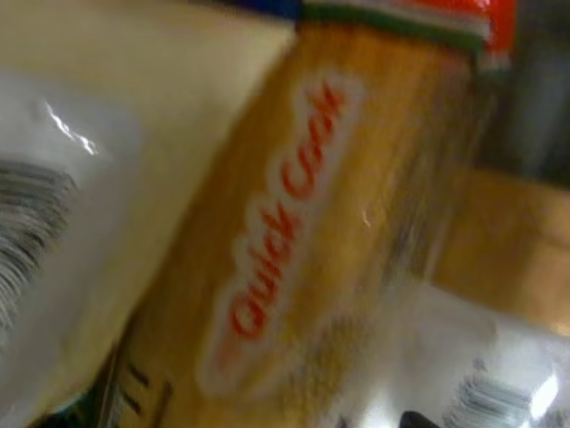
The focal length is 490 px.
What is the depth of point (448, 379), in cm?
9.5
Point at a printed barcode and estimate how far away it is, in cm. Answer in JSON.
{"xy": [490, 410], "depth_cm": 9.4}
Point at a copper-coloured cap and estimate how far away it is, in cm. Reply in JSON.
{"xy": [549, 252], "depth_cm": 9.2}
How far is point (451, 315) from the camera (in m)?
0.095
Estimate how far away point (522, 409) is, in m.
0.094
